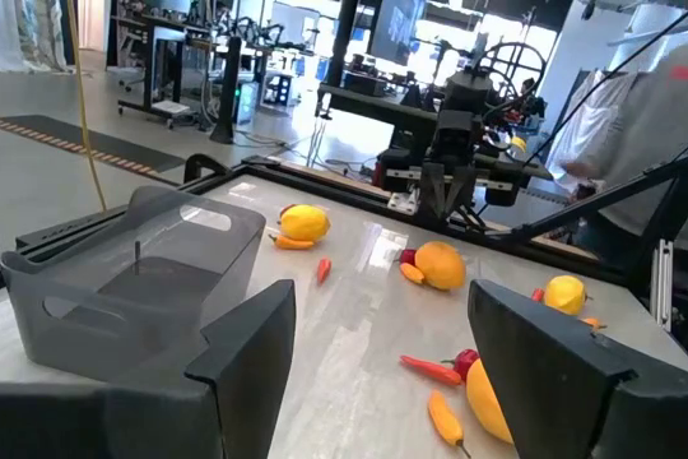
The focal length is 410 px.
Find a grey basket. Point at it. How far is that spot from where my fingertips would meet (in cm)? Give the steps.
Where the fingertips would meet: at (384, 306), depth ≈ 11.0 cm
Grey basket: at (106, 306), depth ≈ 26.0 cm
Forward = object depth - fingertip depth = 26.0 - 11.0 = 15.0 cm
Right of the fingertips ≈ -16.2 cm
Down from the fingertips ≈ 2.7 cm
Straight-line distance = √(forward² + right² + down²) = √(15.0² + (-16.2)² + 2.7²) = 22.2 cm
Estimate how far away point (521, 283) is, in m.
0.627
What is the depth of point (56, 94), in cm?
430.1
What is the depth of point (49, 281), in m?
0.258
